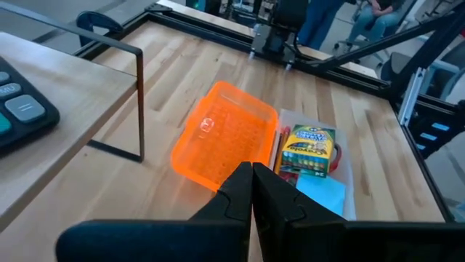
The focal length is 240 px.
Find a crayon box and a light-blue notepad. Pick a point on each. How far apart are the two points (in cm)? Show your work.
Crayon box: pixel (309, 145), depth ≈ 38.3 cm
Light-blue notepad: pixel (323, 189), depth ≈ 36.4 cm
Offset across the image ≈ 6.9 cm
Depth offset = 38.3 − 36.4 = 1.9 cm
Distance = √(offset across the image² + depth offset²) = √(6.9² + 1.9²) = 7.2 cm
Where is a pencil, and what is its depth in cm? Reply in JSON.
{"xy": [285, 135], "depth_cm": 43.4}
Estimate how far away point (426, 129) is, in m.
0.706
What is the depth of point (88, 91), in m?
0.218
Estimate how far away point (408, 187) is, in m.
0.449
